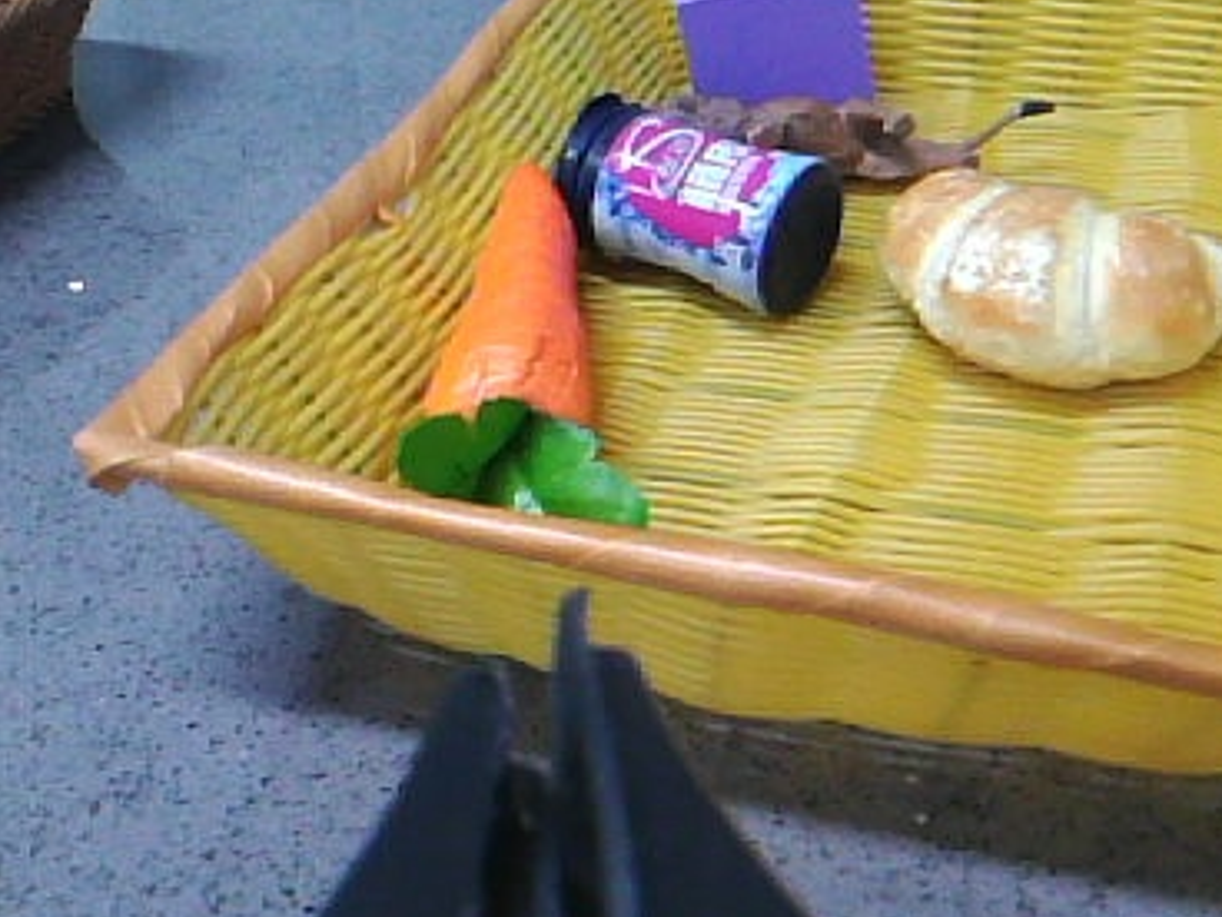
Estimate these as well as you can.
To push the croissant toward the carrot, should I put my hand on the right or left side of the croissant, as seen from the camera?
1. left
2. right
2. right
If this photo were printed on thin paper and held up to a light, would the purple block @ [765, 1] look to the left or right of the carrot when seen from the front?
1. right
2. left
1. right
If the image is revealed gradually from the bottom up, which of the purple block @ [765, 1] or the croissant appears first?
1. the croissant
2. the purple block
1. the croissant
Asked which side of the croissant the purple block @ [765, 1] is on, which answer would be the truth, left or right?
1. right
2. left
2. left
